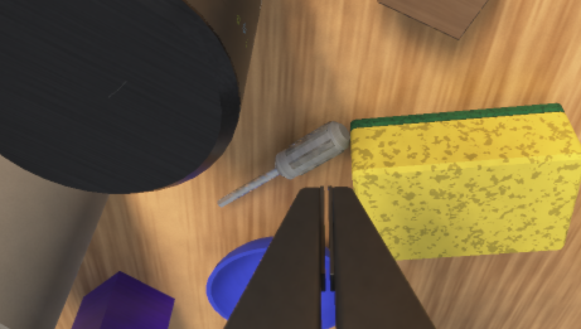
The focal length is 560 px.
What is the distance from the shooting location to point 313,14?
0.24 metres

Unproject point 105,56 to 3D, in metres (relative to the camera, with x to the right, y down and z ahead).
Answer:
(-0.042, -0.025, 0.132)

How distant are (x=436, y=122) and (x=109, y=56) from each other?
17.7cm

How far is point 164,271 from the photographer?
0.38 meters

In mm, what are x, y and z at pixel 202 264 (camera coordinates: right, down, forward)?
(-56, 63, 371)

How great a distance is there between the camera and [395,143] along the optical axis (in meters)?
0.26

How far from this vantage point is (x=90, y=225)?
28.4cm

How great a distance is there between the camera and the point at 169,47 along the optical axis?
129mm

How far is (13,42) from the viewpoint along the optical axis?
5.16 inches

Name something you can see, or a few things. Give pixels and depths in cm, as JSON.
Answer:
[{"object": "screwdriver", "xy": [300, 158], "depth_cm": 28.1}, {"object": "can", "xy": [114, 19], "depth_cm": 12.5}, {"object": "sponge", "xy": [469, 179], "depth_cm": 25.2}, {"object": "cube", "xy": [119, 328], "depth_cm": 35.9}]

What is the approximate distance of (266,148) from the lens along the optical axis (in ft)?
0.98

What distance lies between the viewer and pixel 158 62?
0.13 m
